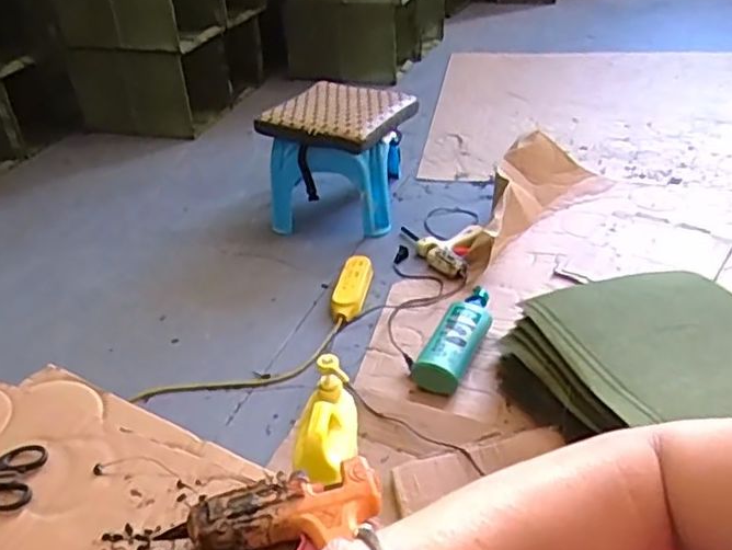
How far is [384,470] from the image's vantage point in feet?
3.57

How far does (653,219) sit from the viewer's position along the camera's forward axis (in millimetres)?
1607

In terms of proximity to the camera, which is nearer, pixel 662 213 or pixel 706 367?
pixel 706 367

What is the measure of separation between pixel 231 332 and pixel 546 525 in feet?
3.79

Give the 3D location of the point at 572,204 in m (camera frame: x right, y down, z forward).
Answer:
(0.485, -0.166, 1.697)

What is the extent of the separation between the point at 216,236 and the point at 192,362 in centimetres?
43.9

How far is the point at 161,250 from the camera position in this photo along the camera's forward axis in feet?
5.54

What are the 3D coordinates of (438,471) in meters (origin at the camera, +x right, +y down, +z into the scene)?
(0.106, 0.287, 1.042)

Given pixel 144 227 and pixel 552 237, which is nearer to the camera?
pixel 552 237

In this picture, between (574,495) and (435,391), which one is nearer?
(574,495)

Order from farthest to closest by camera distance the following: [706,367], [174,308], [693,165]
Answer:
[693,165] → [174,308] → [706,367]

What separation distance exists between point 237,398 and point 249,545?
0.67 metres

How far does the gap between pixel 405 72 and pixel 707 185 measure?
116.5 centimetres

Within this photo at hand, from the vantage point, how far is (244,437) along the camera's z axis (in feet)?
3.79

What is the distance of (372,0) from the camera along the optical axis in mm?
2413

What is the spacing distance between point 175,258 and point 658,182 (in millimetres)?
1180

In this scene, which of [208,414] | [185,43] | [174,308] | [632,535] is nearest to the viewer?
[632,535]

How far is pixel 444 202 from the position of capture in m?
1.76

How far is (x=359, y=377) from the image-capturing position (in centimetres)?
124.5

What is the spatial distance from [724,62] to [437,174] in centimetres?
119.2

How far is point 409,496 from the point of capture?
101.4 centimetres

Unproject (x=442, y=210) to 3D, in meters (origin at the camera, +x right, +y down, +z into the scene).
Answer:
(0.184, -0.155, 1.736)

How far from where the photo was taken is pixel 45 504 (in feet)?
2.09
